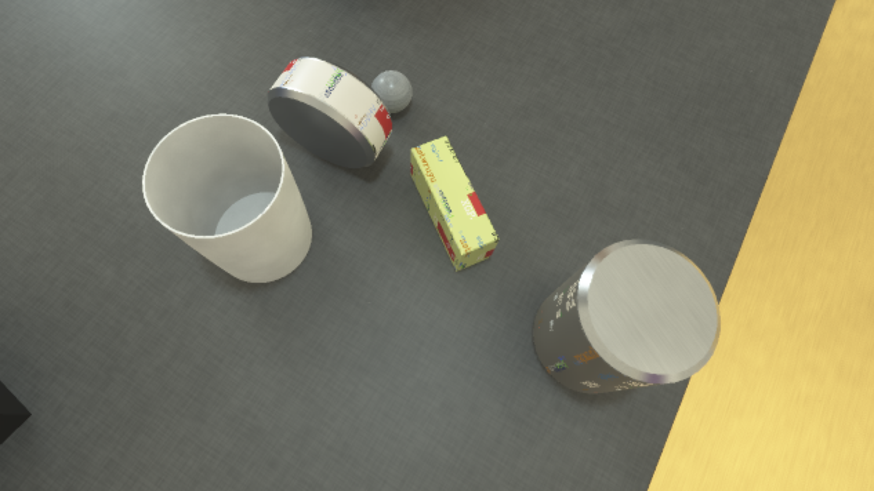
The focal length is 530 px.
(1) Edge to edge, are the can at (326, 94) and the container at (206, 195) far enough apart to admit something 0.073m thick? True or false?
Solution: False
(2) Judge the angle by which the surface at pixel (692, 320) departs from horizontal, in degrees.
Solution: 0°
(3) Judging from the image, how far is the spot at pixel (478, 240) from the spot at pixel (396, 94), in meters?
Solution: 0.134m
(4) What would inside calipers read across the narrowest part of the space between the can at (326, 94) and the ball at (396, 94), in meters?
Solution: 0.020m
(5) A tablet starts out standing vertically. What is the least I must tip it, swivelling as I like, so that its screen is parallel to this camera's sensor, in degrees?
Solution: 72°
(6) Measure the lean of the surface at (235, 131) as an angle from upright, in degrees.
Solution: 0°
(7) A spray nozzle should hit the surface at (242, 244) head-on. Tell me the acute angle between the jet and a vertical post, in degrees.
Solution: 90°
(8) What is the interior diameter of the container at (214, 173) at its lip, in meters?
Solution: 0.072m
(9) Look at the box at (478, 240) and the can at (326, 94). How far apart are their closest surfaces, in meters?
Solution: 0.019m
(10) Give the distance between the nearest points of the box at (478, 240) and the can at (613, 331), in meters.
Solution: 0.049m
